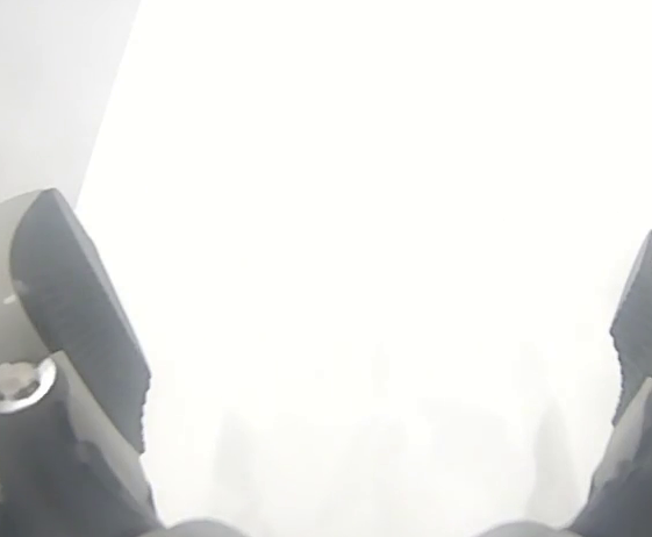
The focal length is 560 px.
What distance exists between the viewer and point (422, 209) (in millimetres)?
247

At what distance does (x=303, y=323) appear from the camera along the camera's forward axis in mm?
232

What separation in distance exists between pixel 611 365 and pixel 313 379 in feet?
0.366

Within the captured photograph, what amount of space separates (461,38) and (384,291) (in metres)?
0.161

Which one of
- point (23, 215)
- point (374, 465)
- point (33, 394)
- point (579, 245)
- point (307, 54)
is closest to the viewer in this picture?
point (33, 394)

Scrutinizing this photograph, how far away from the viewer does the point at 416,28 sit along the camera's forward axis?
30.7cm

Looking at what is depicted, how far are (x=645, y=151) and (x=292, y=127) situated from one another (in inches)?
6.78

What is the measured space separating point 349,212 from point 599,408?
0.425 feet

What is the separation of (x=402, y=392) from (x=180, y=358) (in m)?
0.091

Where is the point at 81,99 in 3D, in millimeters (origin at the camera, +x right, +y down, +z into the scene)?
(-629, -434, 1425)

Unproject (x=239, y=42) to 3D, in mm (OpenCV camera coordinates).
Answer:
(-52, -136, 327)

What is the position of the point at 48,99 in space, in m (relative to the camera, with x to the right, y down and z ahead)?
(-0.727, -0.440, 1.448)

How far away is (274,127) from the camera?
0.288 m

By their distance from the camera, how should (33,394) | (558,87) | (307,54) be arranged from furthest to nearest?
(307,54) > (558,87) > (33,394)

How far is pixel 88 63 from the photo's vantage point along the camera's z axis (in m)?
1.488

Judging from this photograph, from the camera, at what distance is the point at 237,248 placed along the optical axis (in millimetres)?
256

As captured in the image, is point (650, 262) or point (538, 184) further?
point (538, 184)

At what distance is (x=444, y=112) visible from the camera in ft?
0.895

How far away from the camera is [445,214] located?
0.244 metres

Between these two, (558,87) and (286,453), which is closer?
(286,453)

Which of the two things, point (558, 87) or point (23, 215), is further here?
point (558, 87)

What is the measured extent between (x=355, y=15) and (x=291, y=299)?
188 mm

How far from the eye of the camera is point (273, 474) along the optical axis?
205mm
